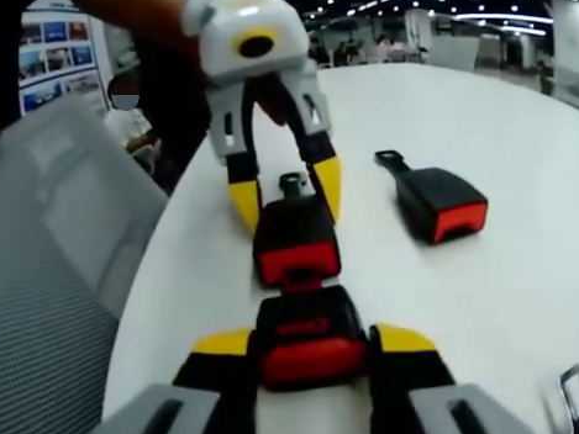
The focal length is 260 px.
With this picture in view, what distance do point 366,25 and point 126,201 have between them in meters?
6.50

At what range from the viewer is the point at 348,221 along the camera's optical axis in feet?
0.66

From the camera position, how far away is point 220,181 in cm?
30.8

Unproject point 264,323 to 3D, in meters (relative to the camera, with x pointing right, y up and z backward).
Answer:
(-0.012, -0.049, -0.112)

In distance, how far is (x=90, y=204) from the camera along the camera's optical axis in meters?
0.21

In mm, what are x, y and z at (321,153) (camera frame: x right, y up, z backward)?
(24, 48, -190)

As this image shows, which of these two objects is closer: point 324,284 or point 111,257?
point 324,284

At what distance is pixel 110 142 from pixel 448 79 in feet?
3.29

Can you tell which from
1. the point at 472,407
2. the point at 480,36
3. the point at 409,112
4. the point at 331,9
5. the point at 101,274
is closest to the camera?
the point at 472,407

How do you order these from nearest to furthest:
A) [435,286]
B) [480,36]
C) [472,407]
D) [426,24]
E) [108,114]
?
[472,407] → [435,286] → [108,114] → [480,36] → [426,24]

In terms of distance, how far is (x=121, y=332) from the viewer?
0.15 metres

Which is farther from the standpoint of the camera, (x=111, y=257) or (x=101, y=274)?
(x=111, y=257)

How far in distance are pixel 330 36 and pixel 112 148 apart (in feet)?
20.98

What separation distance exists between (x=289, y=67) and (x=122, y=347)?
0.750 feet

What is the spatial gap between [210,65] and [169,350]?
0.18 metres

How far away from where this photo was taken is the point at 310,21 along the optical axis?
16.050 feet

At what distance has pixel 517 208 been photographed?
16.5 cm

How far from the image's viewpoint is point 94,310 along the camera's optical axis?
6.36 inches

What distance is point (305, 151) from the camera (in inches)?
7.57

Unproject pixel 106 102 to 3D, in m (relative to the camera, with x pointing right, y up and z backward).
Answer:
(-1.466, 0.893, -1.541)

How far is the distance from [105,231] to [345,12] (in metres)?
6.65

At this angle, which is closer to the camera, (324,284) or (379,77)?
(324,284)

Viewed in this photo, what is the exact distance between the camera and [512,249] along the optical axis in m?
0.14
